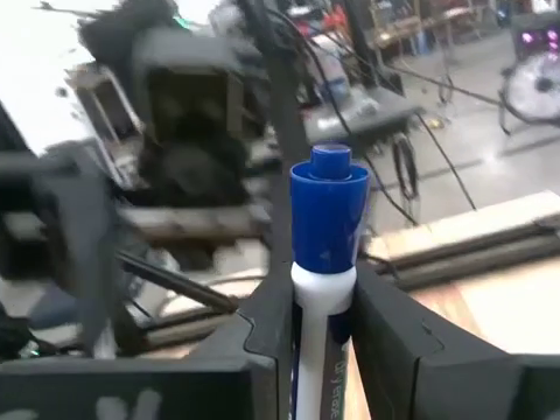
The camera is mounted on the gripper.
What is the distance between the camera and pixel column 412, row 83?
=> Maybe 14.5 feet.
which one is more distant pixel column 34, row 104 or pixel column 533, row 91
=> That would be pixel column 34, row 104.
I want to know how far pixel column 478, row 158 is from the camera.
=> That's 9.3 feet.
